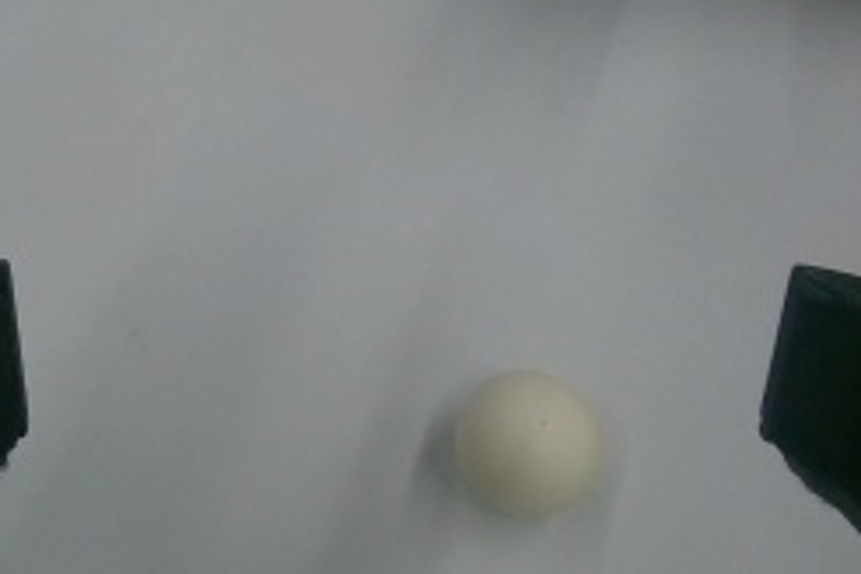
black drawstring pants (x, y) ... not found
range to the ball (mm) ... 201
